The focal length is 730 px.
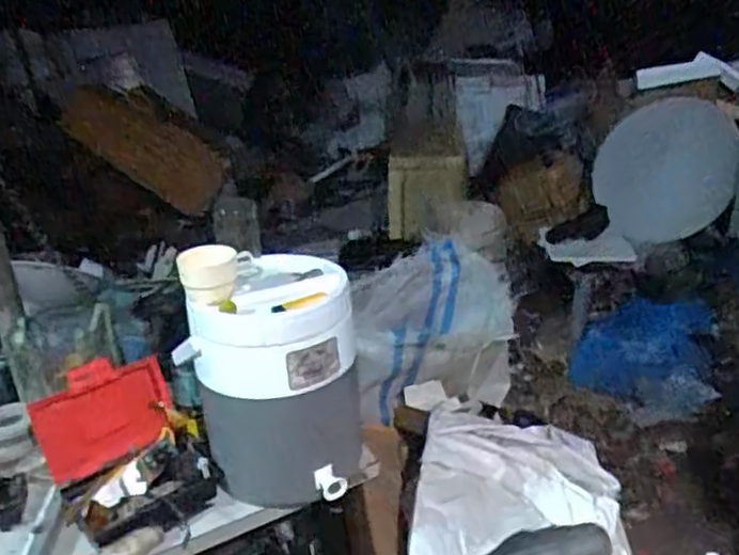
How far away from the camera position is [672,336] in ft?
8.491

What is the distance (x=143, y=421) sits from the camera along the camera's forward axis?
1.097 metres

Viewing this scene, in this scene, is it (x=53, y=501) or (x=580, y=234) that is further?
(x=580, y=234)

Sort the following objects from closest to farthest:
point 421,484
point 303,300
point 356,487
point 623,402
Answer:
point 303,300 < point 356,487 < point 421,484 < point 623,402

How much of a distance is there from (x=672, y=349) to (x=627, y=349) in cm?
15.1

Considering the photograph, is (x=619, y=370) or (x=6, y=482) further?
(x=619, y=370)

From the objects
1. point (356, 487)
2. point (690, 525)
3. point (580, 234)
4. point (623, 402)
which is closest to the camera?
point (356, 487)

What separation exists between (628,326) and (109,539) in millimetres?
2208

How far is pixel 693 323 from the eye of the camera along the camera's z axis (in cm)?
263.1

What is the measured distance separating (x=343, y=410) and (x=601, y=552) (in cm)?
79.0

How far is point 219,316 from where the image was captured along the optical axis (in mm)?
952

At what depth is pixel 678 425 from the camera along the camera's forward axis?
2.320 metres

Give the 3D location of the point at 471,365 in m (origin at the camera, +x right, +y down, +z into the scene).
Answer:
(0.225, 0.195, 1.606)

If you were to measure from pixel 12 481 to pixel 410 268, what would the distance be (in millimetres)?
917

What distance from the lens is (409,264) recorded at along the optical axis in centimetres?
165.7

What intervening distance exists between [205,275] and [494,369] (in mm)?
915

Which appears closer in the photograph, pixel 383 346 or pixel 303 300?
pixel 303 300

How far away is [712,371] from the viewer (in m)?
2.445

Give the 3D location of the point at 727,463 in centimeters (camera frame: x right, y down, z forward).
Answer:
(105.8, 55.1, 214.7)

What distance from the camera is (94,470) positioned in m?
1.071

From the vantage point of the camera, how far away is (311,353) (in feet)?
3.168

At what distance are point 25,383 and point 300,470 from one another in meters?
0.462

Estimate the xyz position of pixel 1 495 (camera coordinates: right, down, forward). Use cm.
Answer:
(-53.3, 31.7, 105.4)
